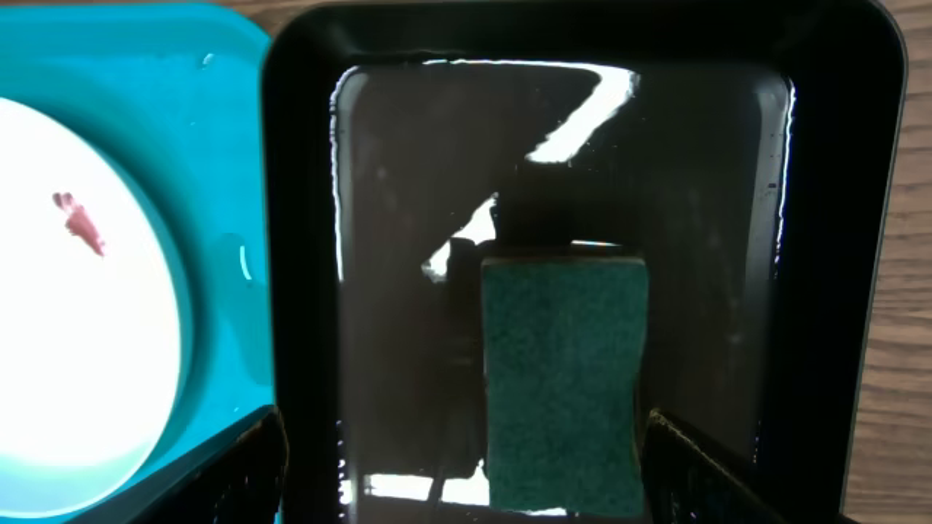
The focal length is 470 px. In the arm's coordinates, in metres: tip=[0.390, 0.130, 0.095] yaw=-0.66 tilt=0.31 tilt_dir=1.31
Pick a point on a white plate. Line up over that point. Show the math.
White plate: at (89, 304)
Where the gripper would land: (486, 334)
Offset right in the image ≈ -0.186 m
Offset up in the image ≈ -0.003 m
Image right, in the arm's axes = (cos(yaw), sin(yaw)) = (cos(-0.66), sin(-0.66)) = (0.790, -0.613)
Image up, in the arm's axes = (-sin(yaw), cos(yaw)) = (0.613, 0.790)
Move = offset right * image right + offset up * image up = -0.186 * (0.790, -0.613) + (-0.003) * (0.613, 0.790) = (-0.149, 0.112) m
Goal = tip + move = (0.390, 0.130) + (-0.149, 0.112) = (0.241, 0.242) m
Distance to move = sqrt((-0.149)^2 + 0.112^2) = 0.186 m
Lined up before moving (within 0.02 m)? 0.186 >= 0.02, so no
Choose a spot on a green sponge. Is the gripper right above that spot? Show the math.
Green sponge: at (564, 304)
Where the gripper would land: (486, 334)
Offset right in the image ≈ 0.025 m
Offset up in the image ≈ 0.010 m
Image right, in the arm's axes = (cos(yaw), sin(yaw)) = (cos(-0.66), sin(-0.66)) = (0.790, -0.613)
Image up, in the arm's axes = (-sin(yaw), cos(yaw)) = (0.613, 0.790)
Move = offset right * image right + offset up * image up = 0.025 * (0.790, -0.613) + 0.010 * (0.613, 0.790) = (0.026, -0.007) m
Goal = tip + move = (0.390, 0.130) + (0.026, -0.007) = (0.416, 0.123) m
Distance to move = sqrt(0.026^2 + (-0.007)^2) = 0.027 m
Lined up (within 0.02 m)? 0.027 >= 0.02, so no
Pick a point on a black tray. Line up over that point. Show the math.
Black tray: at (830, 42)
Where the gripper would land: (486, 334)
Offset right in the image ≈ 0.101 m
Offset up in the image ≈ 0.093 m
Image right, in the arm's axes = (cos(yaw), sin(yaw)) = (cos(-0.66), sin(-0.66)) = (0.790, -0.613)
Image up, in the arm's axes = (-sin(yaw), cos(yaw)) = (0.613, 0.790)
Move = offset right * image right + offset up * image up = 0.101 * (0.790, -0.613) + 0.093 * (0.613, 0.790) = (0.137, 0.012) m
Goal = tip + move = (0.390, 0.130) + (0.137, 0.012) = (0.527, 0.142) m
Distance to move = sqrt(0.137^2 + 0.012^2) = 0.138 m
Lined up before moving (within 0.02 m)? 0.138 >= 0.02, so no
